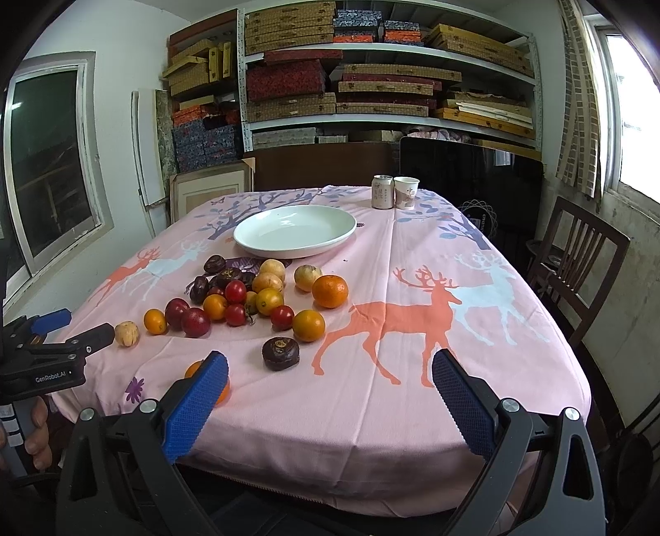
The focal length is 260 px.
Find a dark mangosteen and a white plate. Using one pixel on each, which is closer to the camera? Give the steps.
Dark mangosteen: at (281, 353), depth ≈ 24.8 cm
White plate: at (295, 230), depth ≈ 56.1 cm
Depths: 24.8 < 56.1
Closer: dark mangosteen
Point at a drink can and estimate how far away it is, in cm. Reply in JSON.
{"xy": [382, 192], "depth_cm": 66.1}
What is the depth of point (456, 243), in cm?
46.8
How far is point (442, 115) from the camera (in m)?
1.111
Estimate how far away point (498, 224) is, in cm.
128.2
